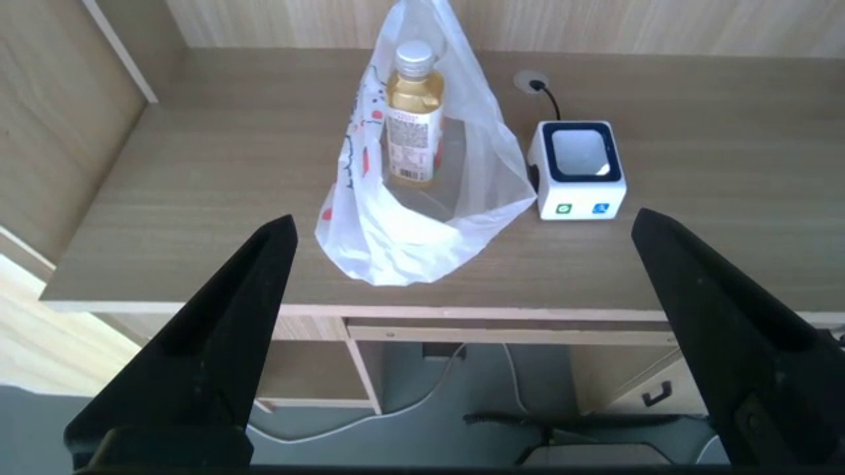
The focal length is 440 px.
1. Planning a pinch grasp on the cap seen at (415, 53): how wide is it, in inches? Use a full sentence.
The cap seen at (415, 53) has a width of 1.5in.
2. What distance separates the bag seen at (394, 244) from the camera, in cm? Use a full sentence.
The estimated depth of the bag seen at (394, 244) from the camera is 42.7cm.
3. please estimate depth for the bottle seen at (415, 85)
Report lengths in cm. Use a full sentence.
From where the picture was taken, the bottle seen at (415, 85) is about 45.3cm away.
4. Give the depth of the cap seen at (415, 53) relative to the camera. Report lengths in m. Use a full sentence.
The z-distance from the camera to the cap seen at (415, 53) is 0.435m.
